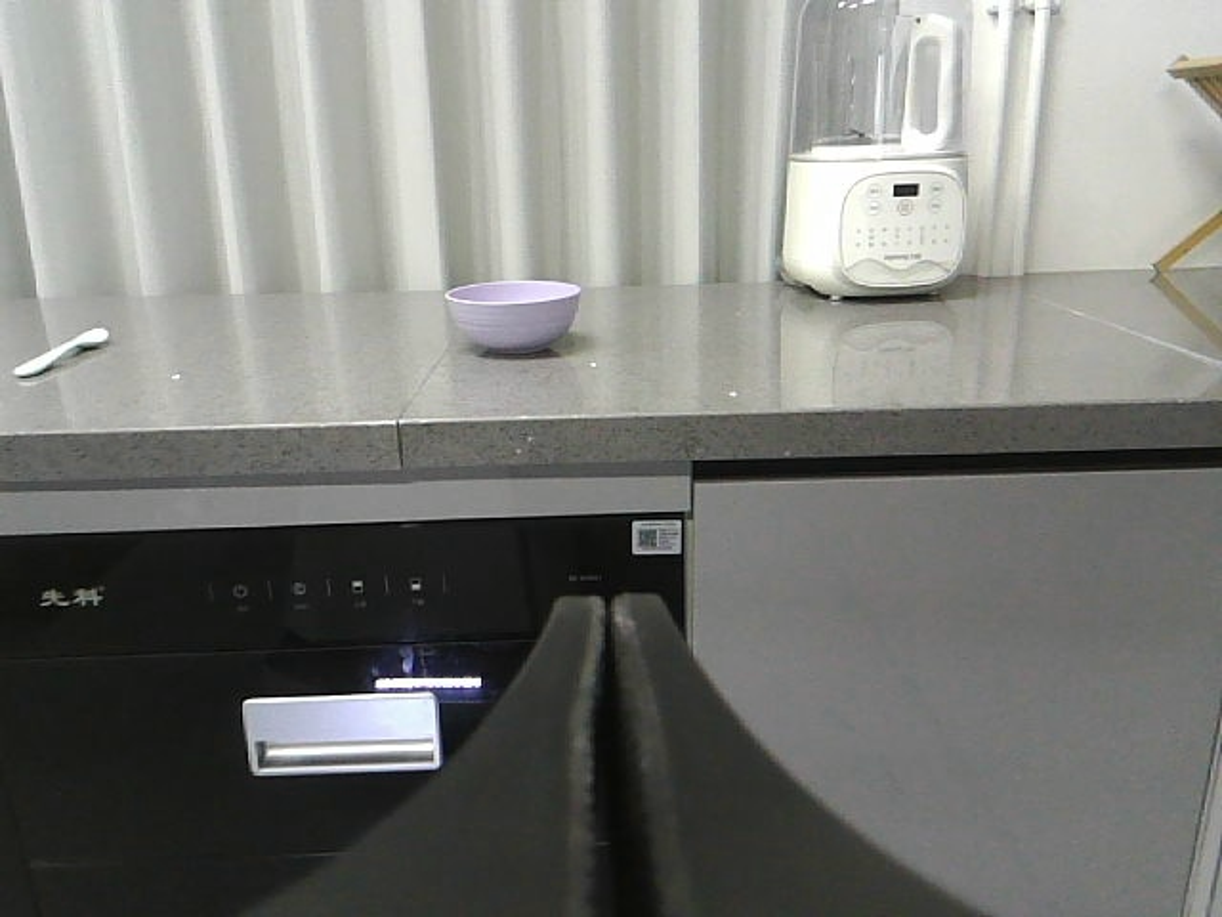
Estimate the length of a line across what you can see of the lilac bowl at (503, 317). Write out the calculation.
True size ≈ 11.6 cm
Edge pixels: (453, 317), (573, 317)
Apparent size = 573 - 453 = 120 px
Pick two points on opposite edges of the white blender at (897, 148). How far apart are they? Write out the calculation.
True size ≈ 21.9 cm
Edge pixels: (791, 147), (962, 150)
Apparent size = √((962 - 791)² + (150 - 147)²) = 171 px
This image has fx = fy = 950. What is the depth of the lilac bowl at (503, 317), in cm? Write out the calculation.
Depth = focal length × true size / apparent size = 950 × 11.6 / 120 = 91.8 cm
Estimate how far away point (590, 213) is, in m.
1.329
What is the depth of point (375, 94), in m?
1.306
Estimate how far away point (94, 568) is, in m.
0.776
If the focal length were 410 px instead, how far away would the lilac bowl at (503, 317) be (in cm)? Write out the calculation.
Depth = focal length × true size / apparent size = 410 × 11.6 / 120 = 39.6 cm
